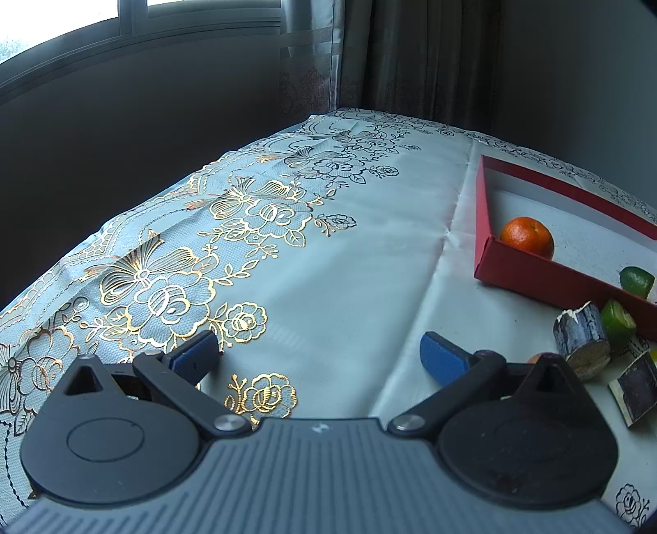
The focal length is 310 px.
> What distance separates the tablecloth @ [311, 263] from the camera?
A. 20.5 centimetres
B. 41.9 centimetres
A. 20.5 centimetres
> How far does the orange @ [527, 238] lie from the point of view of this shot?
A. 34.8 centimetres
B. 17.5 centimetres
B. 17.5 centimetres
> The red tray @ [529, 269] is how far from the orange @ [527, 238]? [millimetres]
25 millimetres
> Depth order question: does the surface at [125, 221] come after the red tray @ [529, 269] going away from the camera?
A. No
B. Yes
B. Yes
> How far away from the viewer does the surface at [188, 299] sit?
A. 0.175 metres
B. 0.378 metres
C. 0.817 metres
A. 0.175 metres
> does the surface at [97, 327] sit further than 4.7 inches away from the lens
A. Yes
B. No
A. Yes
